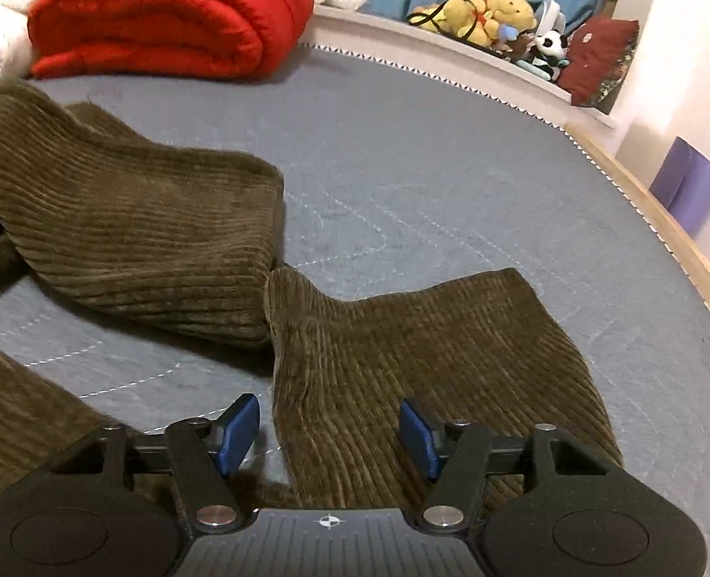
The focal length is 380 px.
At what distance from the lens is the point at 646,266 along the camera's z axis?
18.80 inches

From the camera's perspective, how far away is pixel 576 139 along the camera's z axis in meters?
0.999

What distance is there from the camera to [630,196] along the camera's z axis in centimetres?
73.4

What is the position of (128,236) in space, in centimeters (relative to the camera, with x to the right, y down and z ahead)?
(-13.3, -3.3, 19.9)

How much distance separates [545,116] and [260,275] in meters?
1.242

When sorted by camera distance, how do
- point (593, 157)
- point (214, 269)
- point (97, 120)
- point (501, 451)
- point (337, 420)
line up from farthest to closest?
point (593, 157)
point (97, 120)
point (214, 269)
point (337, 420)
point (501, 451)

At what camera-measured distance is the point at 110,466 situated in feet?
0.208

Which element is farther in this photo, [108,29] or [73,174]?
[108,29]

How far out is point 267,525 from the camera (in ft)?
0.176

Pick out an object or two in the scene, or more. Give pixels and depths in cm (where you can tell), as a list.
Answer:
- pant leg (426, 349): 19.8 cm
- purple box (688, 179)

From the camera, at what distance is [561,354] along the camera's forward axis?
0.226 meters

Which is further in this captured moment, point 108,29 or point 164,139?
point 108,29

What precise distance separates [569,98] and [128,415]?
53.65 inches

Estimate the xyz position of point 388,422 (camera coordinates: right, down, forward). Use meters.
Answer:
(0.015, 0.057, 0.159)

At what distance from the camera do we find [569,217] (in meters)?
0.499

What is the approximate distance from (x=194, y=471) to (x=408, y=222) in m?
0.316

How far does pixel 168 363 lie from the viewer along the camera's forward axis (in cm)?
19.0

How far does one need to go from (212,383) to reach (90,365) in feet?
0.240
